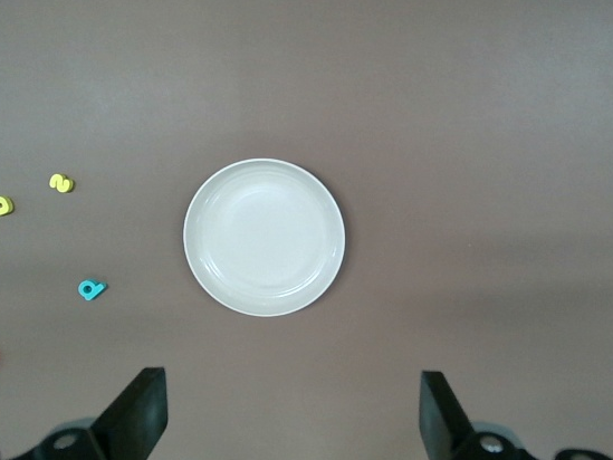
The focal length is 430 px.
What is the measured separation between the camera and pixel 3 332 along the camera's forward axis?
60.8 cm

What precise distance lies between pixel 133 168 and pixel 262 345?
11.26 inches

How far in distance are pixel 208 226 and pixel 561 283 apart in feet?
1.508

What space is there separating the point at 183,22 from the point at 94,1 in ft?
0.364

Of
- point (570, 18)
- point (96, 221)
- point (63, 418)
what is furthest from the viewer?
point (63, 418)

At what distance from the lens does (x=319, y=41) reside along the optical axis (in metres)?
0.513

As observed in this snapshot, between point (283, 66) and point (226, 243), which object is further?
point (226, 243)

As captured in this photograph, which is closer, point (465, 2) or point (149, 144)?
point (465, 2)

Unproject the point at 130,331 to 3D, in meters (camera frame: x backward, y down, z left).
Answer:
(-0.596, 0.137, 0.238)

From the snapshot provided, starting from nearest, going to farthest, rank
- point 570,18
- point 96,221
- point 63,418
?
point 570,18 < point 96,221 < point 63,418

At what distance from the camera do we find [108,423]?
0.118m

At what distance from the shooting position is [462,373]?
22.58 inches

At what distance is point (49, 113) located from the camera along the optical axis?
55.0cm

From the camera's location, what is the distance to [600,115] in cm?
50.6

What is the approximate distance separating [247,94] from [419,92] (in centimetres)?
21.0

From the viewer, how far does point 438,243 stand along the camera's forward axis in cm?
54.6

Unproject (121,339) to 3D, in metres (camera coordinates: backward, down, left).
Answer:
(-0.599, 0.149, 0.251)

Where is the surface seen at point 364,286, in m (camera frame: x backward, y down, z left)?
(-0.562, 0.073, -0.076)

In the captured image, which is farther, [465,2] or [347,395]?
[347,395]

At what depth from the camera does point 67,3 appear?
0.526 metres

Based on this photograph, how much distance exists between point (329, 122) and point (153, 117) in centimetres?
22.0

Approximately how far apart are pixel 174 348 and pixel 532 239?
49.3cm

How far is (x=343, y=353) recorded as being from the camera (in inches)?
22.85
